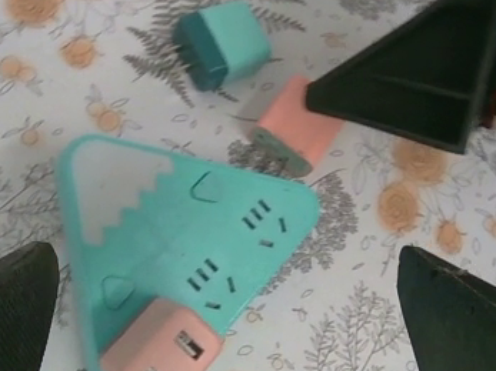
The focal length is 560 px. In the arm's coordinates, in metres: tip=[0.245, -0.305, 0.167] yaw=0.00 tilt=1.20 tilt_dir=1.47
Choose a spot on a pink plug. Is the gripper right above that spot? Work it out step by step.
Pink plug: pixel (166, 347)
Where the gripper would land: (169, 296)
Offset right in the picture ≈ -0.003 m
Offset up in the picture ≈ -0.021 m
Picture right, in the arm's axes = (cos(yaw), sin(yaw)) = (cos(0.00), sin(0.00)) = (1.000, 0.000)
Picture up, in the arm's axes = (-sin(yaw), cos(yaw)) = (0.000, 1.000)
Move = offset right × picture right + offset up × picture up = -0.003 × (1.000, 0.000) + (-0.021) × (0.000, 1.000) = (-0.003, -0.021) m
Target = tip + move = (0.245, -0.305) + (-0.003, -0.021) = (0.242, -0.326) m
Length of the move = √((-0.003)² + (-0.021)²) = 0.021 m
Lined up (within 0.02 m)? 0.021 ≥ 0.02, so no
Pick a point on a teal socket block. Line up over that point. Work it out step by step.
Teal socket block: pixel (220, 40)
Where the gripper would land: (169, 296)
Offset right in the picture ≈ 0.028 m
Offset up in the picture ≈ 0.147 m
Picture right, in the arm's axes = (cos(yaw), sin(yaw)) = (cos(0.00), sin(0.00)) = (1.000, 0.000)
Picture up, in the arm's axes = (-sin(yaw), cos(yaw)) = (0.000, 1.000)
Move = offset right × picture right + offset up × picture up = 0.028 × (1.000, 0.000) + 0.147 × (0.000, 1.000) = (0.028, 0.147) m
Target = tip + move = (0.245, -0.305) + (0.028, 0.147) = (0.273, -0.158) m
Length of the move = √(0.028² + 0.147²) = 0.150 m
Lined up before moving (within 0.02 m)? 0.150 ≥ 0.02, so no
